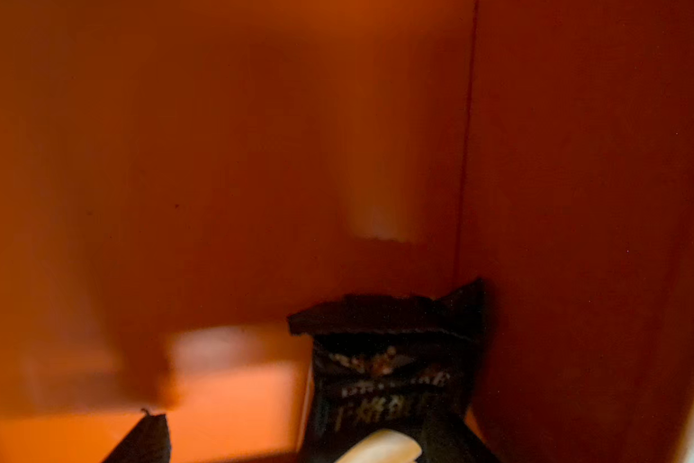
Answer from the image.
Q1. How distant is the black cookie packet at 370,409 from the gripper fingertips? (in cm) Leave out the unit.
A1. 1.9

